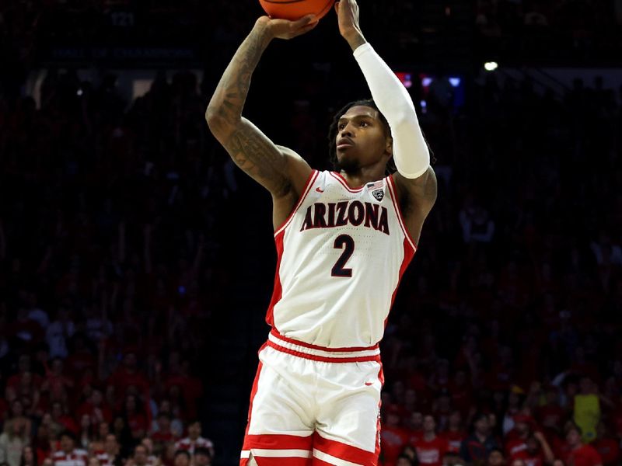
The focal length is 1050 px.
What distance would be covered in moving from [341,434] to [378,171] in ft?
3.99

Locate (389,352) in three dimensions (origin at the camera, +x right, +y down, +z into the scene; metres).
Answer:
(0.97, 1.47, 12.91)

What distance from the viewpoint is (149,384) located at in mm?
12609

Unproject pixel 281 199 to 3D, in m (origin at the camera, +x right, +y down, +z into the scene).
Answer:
(-0.13, -0.14, 4.59)

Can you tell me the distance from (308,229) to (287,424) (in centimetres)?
83

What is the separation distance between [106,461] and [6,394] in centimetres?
168

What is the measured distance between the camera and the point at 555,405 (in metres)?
12.1

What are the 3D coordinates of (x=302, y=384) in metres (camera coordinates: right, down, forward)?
(-0.04, 0.63, 4.38)

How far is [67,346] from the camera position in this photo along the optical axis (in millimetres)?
13070

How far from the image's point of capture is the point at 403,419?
11.8 metres

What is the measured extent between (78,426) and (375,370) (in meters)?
8.08

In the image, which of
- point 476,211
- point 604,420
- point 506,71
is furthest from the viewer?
point 506,71

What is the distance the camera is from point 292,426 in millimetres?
4344

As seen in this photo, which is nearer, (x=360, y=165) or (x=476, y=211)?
(x=360, y=165)

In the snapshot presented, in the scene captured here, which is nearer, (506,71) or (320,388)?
(320,388)

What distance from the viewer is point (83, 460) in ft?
37.0

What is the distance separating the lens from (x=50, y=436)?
455 inches

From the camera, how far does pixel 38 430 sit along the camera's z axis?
461 inches

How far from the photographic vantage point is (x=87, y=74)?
1833 centimetres

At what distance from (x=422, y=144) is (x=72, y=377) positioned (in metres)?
9.03

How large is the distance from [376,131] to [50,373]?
28.3ft

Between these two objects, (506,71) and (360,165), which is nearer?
(360,165)

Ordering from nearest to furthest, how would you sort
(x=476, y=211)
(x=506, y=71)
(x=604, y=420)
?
(x=604, y=420), (x=476, y=211), (x=506, y=71)
